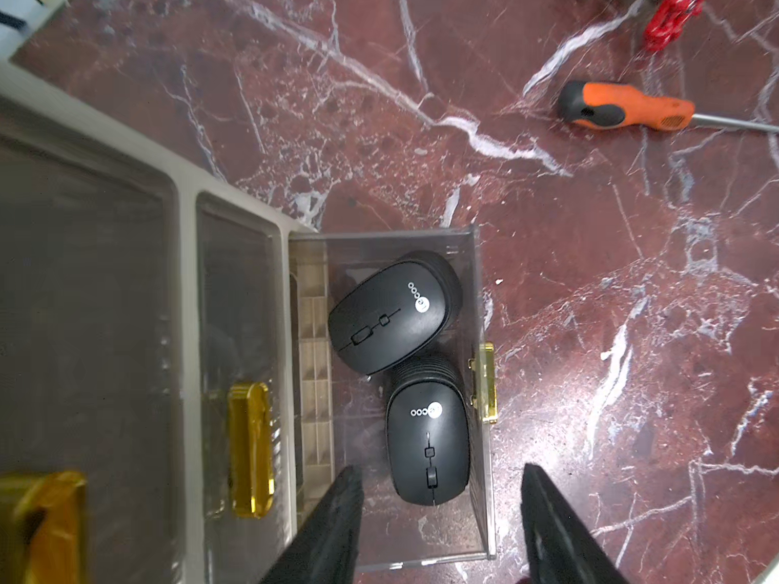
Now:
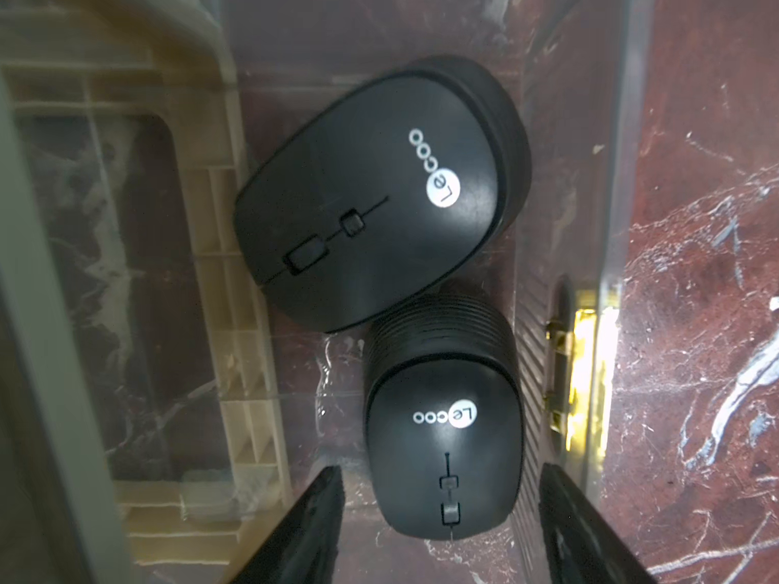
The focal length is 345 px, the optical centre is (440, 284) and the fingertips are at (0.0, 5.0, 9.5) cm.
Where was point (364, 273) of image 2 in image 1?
[388, 343]
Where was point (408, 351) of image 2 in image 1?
[407, 380]
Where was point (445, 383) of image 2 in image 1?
[426, 393]
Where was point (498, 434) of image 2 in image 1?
[454, 423]
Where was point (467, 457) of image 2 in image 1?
[438, 436]
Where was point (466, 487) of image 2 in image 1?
[439, 456]
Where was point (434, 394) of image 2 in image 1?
[421, 399]
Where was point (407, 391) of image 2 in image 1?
[407, 398]
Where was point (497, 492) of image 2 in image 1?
[457, 464]
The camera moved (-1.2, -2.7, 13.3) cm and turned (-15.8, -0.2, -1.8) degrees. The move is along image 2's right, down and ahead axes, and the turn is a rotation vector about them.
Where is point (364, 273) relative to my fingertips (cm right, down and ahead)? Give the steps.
In image 1: (388, 343)
Lens distortion: small, but non-square pixels can throw off triangulation
Estimated depth ~ 10.5 cm
Right of the camera = (x - centre x) * depth / focal length = (364 - 440) * 10.5 / 345 = -2.3 cm
Down from the camera = (y - centre y) * depth / focal length = (273 - 284) * 10.5 / 345 = -0.3 cm
From the fingertips = (right, down, depth) - fingertips = (-2.3, -0.3, 10.5) - (0.0, 5.0, 9.5) = (-2.3, -5.3, 1.0) cm
Is that point where the fingertips would close? no
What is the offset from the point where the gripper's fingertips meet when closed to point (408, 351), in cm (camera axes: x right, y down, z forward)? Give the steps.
In image 1: (407, 380)
Lens distortion: small, but non-square pixels can throw off triangulation
Estimated depth ~ 11.2 cm
Right of the camera ~ -1.0 cm
Down from the camera ~ 2.0 cm
From the fingertips = (right, down, depth) - fingertips = (-1.0, 2.0, 11.2) - (0.0, 5.0, 9.5) = (-1.0, -3.0, 1.7) cm
Is that point where the fingertips would close? no
